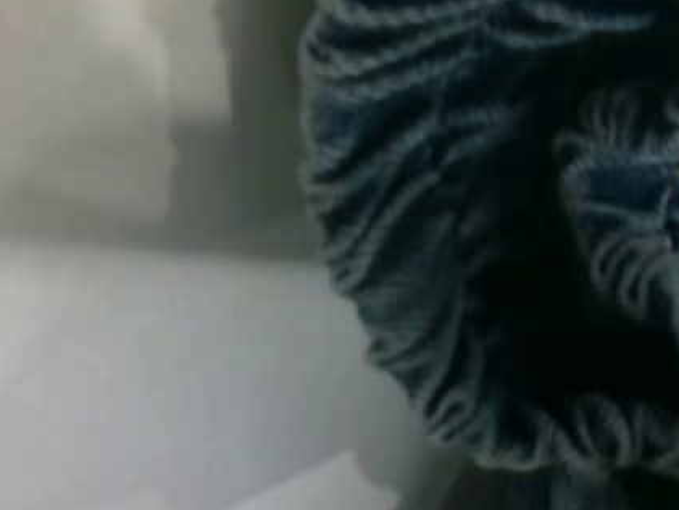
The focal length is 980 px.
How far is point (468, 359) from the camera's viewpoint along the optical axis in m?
0.115

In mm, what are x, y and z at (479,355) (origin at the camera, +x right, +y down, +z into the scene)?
(17, 12, 116)

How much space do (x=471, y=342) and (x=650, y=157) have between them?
0.094 feet

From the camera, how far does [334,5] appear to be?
0.092 m

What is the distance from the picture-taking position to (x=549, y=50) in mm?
104

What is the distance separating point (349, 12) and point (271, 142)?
0.055 ft

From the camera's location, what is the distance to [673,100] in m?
0.106

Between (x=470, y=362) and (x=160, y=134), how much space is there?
0.149ft

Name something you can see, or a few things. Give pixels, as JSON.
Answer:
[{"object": "ruffled elastic", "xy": [558, 291]}]

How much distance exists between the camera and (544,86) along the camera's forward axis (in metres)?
0.107

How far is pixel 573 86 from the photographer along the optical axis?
0.355ft

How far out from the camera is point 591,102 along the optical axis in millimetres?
108

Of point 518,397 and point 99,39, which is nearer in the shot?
point 99,39

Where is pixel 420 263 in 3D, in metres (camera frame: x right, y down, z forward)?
(0.009, 0.001, 0.110)

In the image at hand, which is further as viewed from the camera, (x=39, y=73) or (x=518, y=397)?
(x=518, y=397)

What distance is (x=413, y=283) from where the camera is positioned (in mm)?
110

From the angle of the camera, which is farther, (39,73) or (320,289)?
(320,289)
